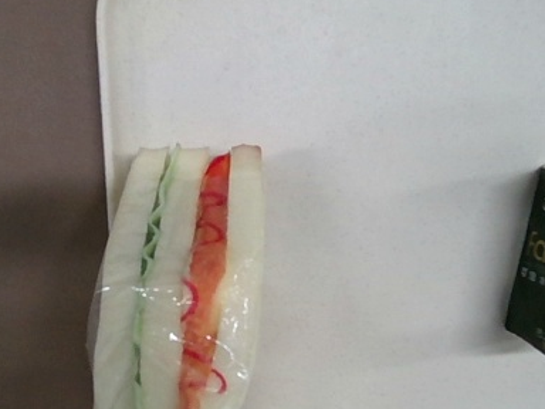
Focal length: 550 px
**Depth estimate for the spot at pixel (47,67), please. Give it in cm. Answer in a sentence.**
The camera is separated from the spot at pixel (47,67) by 21.6 cm.

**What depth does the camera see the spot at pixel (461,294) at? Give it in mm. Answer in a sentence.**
In this image, the depth of the spot at pixel (461,294) is roughly 251 mm.

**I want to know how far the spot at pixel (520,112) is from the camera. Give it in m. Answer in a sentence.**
The spot at pixel (520,112) is at a depth of 0.242 m.

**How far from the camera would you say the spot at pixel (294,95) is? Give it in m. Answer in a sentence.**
Seen from the camera, the spot at pixel (294,95) lies at a depth of 0.229 m.

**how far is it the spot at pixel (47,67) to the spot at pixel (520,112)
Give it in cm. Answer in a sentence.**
The segment joining the spot at pixel (47,67) and the spot at pixel (520,112) has a length of 19.6 cm.

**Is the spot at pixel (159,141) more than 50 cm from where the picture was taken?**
no

